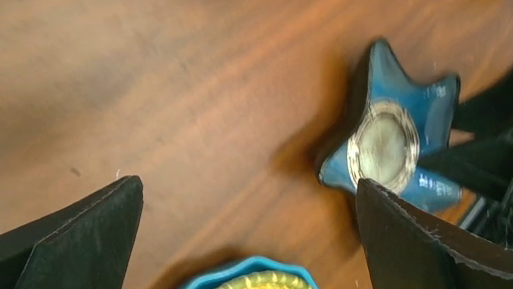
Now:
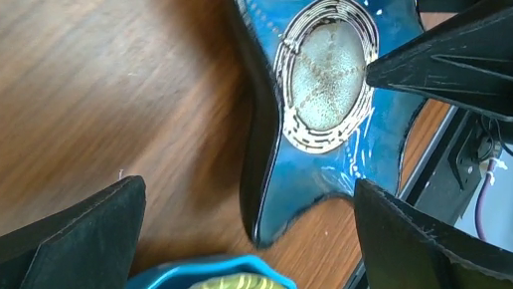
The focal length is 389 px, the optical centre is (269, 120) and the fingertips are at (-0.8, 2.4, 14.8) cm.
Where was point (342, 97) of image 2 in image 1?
[385, 169]
